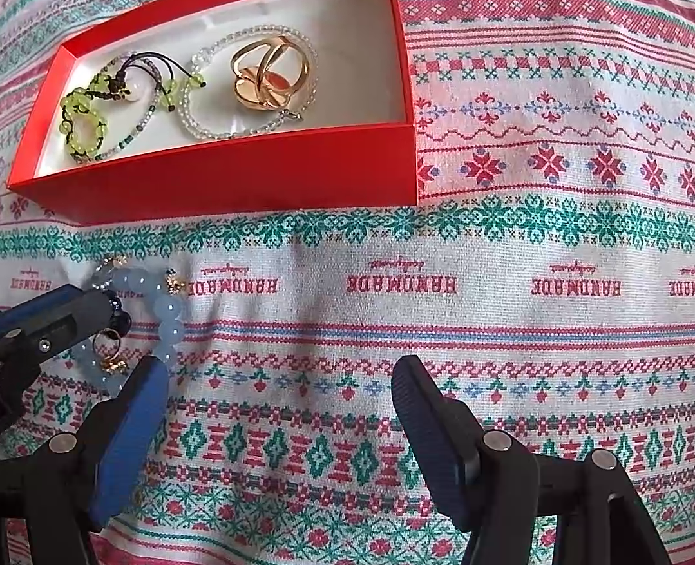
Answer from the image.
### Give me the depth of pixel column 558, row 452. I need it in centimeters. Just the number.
12.7

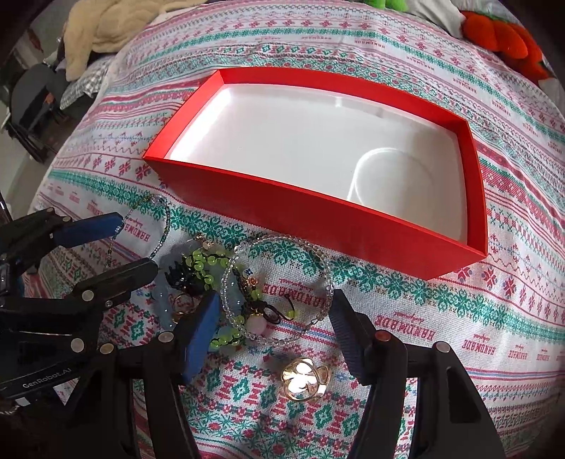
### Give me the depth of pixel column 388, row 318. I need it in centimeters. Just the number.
10.6

